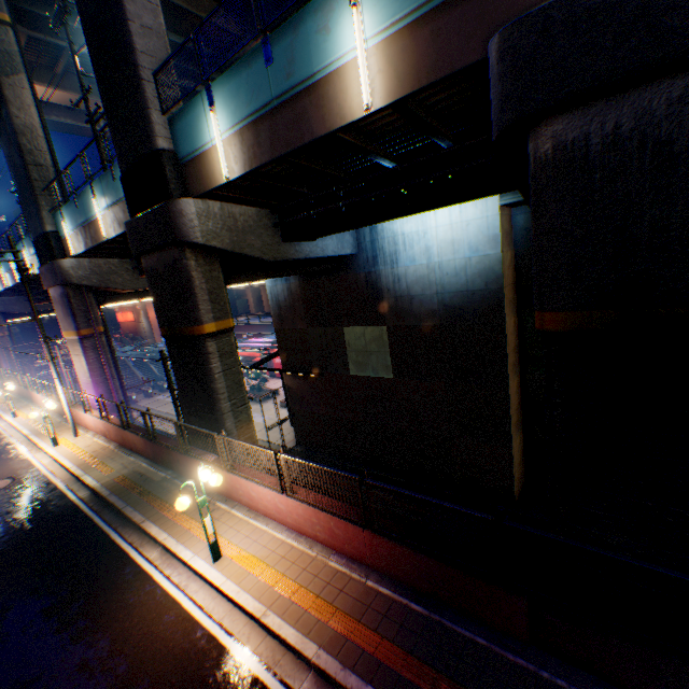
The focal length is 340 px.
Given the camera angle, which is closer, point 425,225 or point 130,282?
point 425,225

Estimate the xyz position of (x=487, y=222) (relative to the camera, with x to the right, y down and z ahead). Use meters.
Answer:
(5.98, -5.12, 14.45)

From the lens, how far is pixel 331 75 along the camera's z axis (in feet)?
24.7

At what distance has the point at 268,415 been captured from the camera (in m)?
32.9

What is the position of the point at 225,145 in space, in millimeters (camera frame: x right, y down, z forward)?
(-3469, -5793, 10047)

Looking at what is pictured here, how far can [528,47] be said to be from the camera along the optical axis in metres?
4.77

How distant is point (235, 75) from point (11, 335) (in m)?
50.8

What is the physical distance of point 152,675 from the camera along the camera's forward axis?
6109 mm

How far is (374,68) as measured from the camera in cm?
693

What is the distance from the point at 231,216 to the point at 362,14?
7.47 meters

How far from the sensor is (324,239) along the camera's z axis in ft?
54.0

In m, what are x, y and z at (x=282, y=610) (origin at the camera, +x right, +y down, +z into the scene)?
(-1.21, 5.19, 6.71)

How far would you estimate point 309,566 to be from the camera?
300 inches

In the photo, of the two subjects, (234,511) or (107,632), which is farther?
(234,511)

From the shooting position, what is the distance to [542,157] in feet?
16.7

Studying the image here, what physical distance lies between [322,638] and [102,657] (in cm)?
431

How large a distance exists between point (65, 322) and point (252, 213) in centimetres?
1672

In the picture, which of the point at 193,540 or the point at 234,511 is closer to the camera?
the point at 193,540

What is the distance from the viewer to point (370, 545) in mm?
7121

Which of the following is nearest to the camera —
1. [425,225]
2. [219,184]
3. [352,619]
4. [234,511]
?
[352,619]

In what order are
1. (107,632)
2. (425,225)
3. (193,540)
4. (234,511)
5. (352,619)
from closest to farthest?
(352,619) < (107,632) < (193,540) < (234,511) < (425,225)

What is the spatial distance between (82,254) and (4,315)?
111 feet

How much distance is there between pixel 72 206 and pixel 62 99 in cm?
1838
